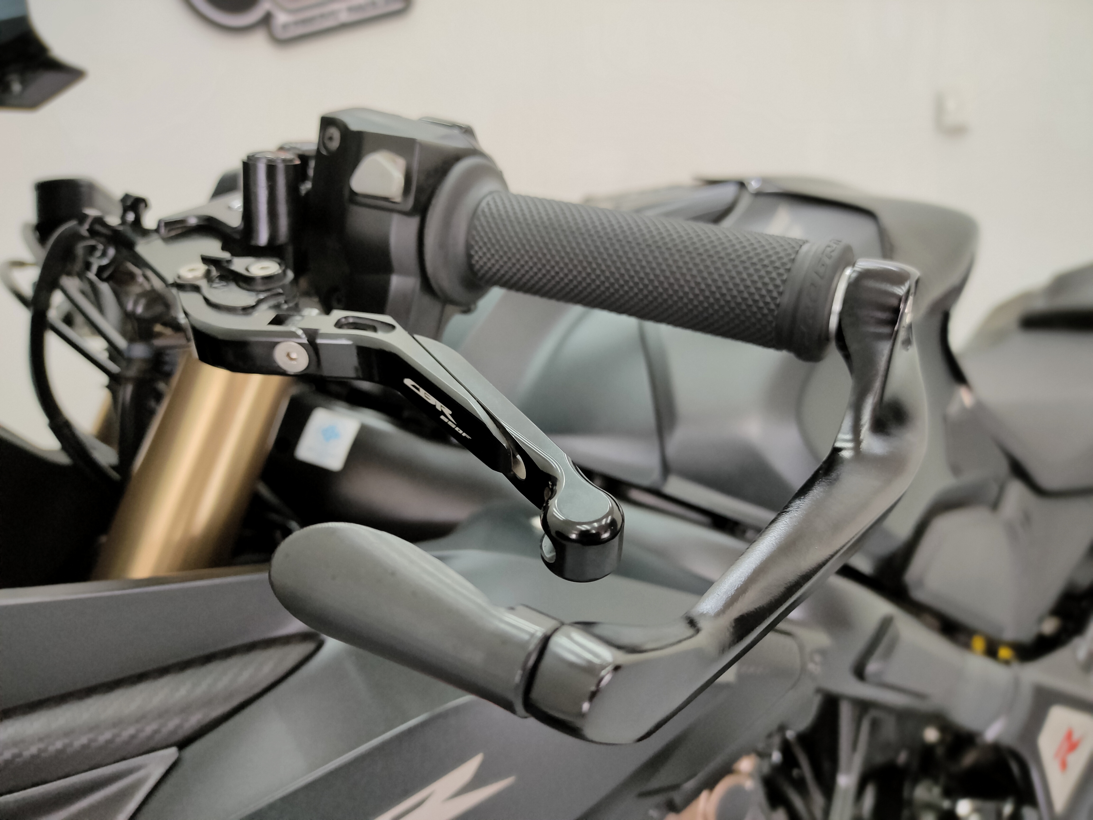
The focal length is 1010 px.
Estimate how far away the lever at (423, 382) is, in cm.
27.1
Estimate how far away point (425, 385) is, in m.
0.26
